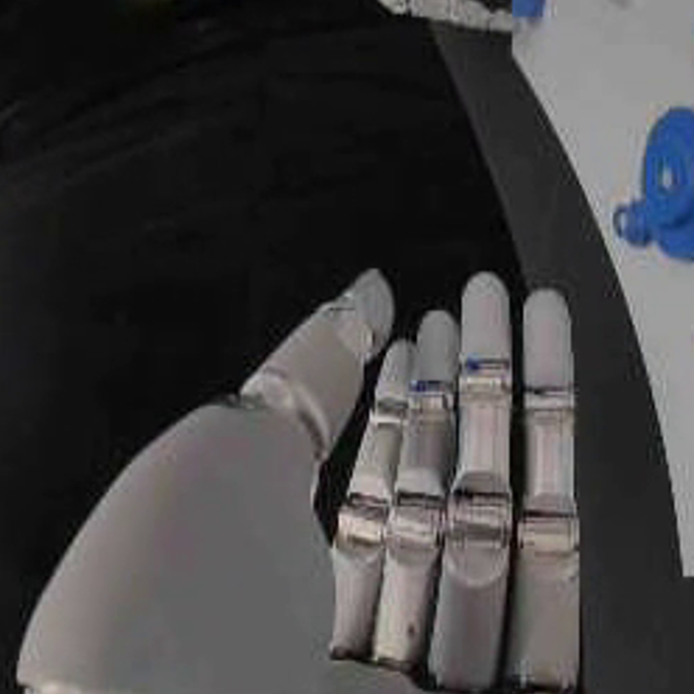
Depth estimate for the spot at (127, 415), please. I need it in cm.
Approximately 62.0 centimeters

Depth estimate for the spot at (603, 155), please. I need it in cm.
Approximately 21.8 centimeters

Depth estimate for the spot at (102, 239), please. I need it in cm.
Approximately 82.3 centimeters

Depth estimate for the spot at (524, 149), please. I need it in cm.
Approximately 34.2 centimeters

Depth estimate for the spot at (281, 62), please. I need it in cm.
Approximately 102.9 centimeters

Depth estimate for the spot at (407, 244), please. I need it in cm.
Approximately 70.4 centimeters

